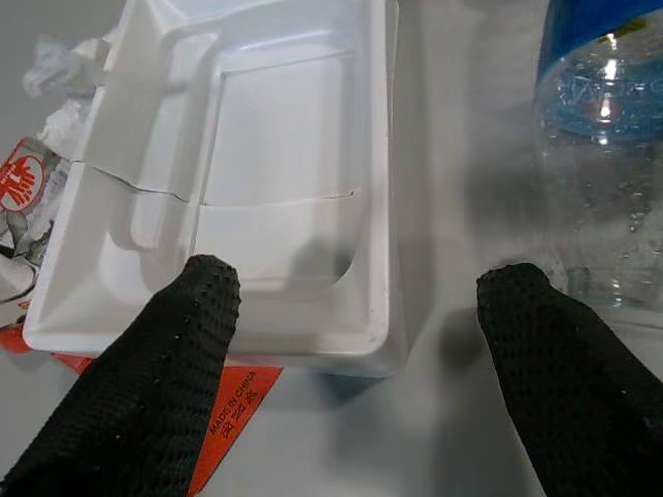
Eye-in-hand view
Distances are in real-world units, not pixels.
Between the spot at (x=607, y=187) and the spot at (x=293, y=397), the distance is 9.8 centimetres.
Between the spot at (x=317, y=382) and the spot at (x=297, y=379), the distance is 0.6 centimetres.
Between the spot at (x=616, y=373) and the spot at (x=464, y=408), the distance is 4.9 centimetres.
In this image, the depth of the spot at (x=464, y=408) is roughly 10.4 centimetres.
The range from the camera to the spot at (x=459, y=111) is 13.9 centimetres.
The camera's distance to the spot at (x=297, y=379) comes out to 11.9 centimetres.
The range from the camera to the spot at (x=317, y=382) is 11.8 centimetres.
